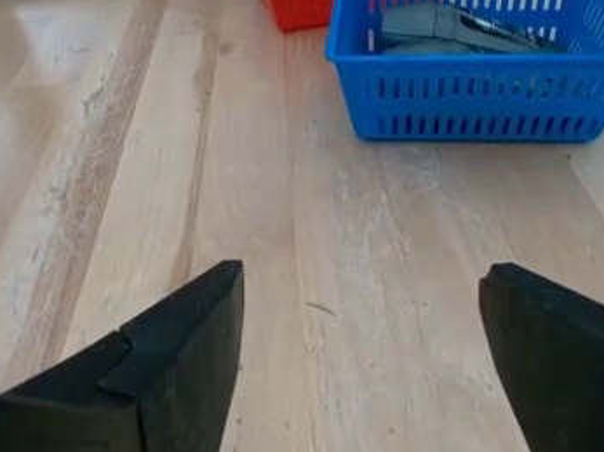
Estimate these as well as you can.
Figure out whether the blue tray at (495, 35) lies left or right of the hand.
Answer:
right
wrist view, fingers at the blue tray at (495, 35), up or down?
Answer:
up
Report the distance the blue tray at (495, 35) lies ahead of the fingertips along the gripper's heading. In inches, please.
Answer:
8.9
